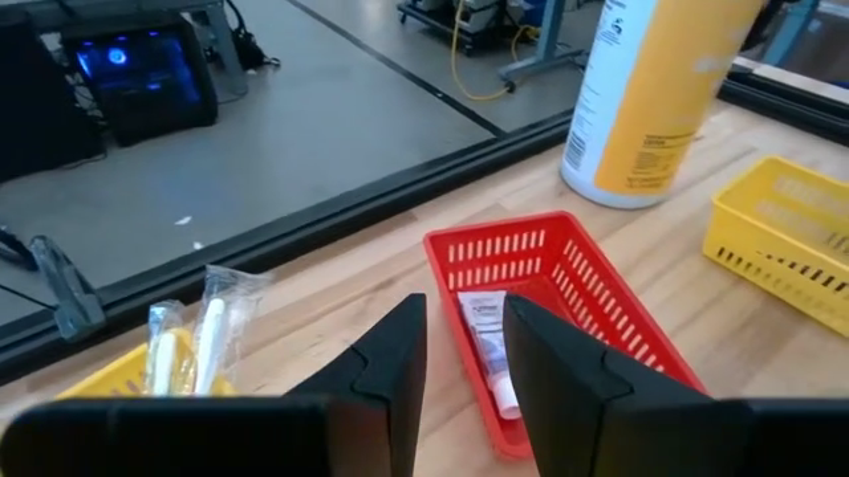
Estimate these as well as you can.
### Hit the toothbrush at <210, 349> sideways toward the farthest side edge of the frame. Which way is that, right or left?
right

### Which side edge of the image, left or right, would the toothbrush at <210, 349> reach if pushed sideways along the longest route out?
right

